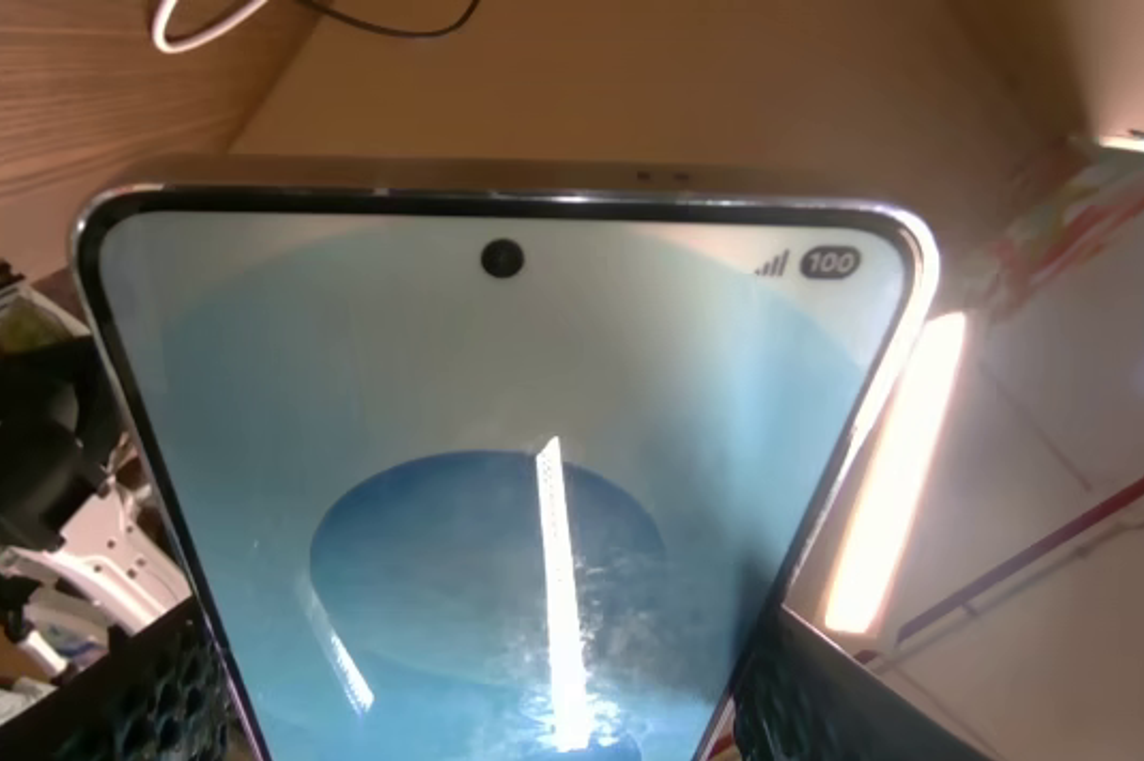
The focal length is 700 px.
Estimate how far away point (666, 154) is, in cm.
82.1
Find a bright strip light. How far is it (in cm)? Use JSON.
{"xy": [561, 595], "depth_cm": 8.1}
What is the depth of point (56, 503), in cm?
44.6
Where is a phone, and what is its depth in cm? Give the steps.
Pixel: (505, 381)
Edges: (149, 461), (841, 473)
Apparent span = √((841 − 149)² + (473 − 461)²) = 692 px
Real span ≈ 7.1 cm
Distance = focal length × real span ÷ apparent span = 700 × 7.1 ÷ 692 = 7.2 cm
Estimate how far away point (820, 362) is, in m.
0.064
